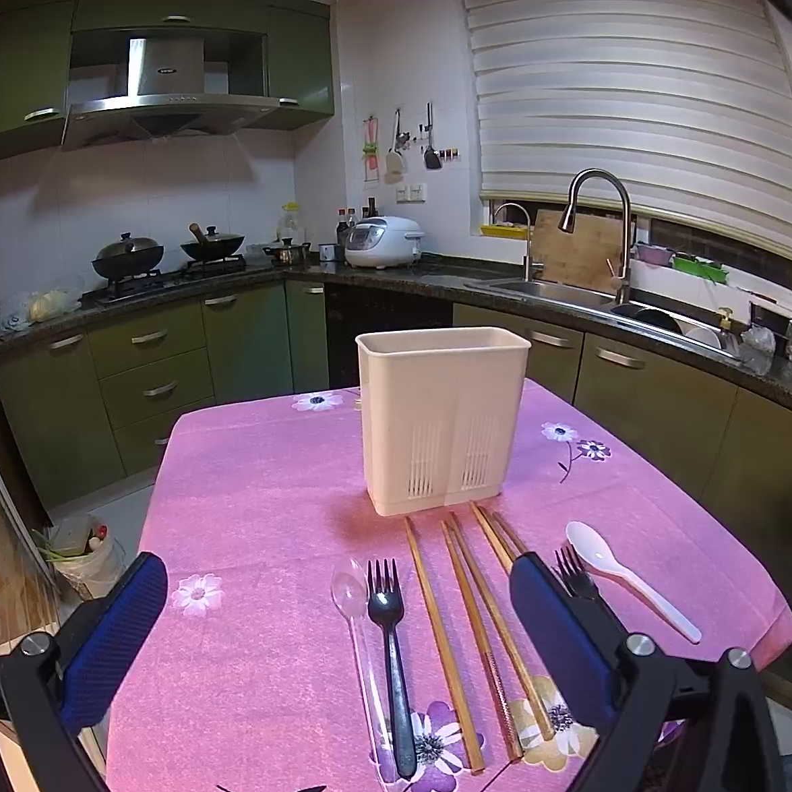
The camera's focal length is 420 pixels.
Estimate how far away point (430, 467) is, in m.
0.358
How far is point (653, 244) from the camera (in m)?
1.030
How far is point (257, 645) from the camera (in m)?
0.263
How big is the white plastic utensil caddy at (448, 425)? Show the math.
Actual span ~ 16.3 cm
Edge pixels: (442, 329), (453, 503)
Span in the image = sqrt((453 - 442)**2 + (503 - 329)**2) = 174 px
